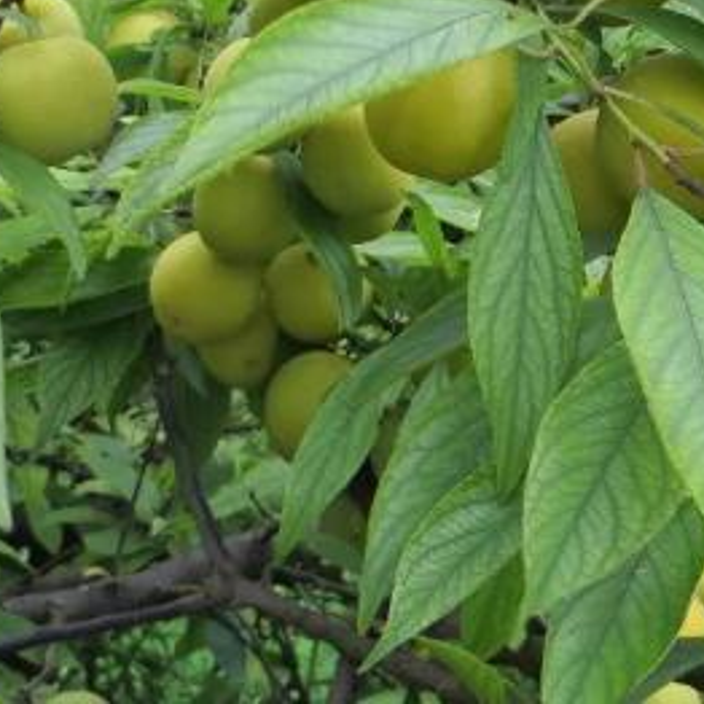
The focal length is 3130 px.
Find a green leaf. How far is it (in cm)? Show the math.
Pixel: (522, 286)
Opposite edges: (506, 490), (538, 65)
Apparent size = sqrt((538 - 506)**2 + (490 - 65)**2) = 426 px
Real size ~ 9.9 cm
Depth = focal length * real size / apparent size = 3130 * 9.9 / 426 = 72.7 cm
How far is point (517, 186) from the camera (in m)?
0.74
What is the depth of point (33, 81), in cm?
96.2
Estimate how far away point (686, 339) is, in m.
0.70
